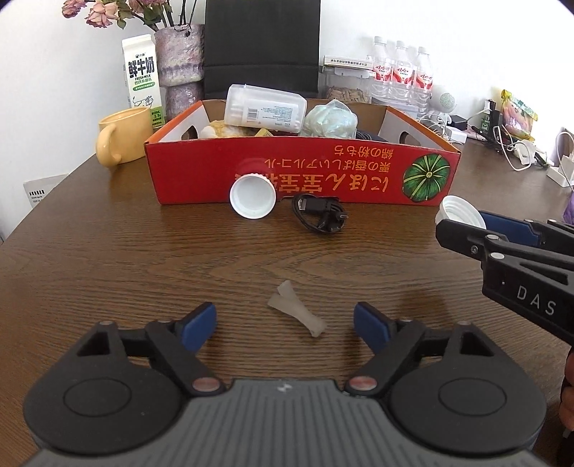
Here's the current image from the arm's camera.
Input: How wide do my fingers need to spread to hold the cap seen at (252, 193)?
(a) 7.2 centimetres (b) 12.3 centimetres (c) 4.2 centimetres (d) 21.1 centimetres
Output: c
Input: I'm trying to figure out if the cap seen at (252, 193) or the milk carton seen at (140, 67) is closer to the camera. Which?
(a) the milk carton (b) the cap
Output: b
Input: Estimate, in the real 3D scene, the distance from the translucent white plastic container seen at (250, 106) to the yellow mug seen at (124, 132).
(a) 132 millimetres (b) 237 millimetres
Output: b
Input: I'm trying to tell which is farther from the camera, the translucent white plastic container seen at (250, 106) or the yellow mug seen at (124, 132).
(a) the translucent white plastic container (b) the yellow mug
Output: b
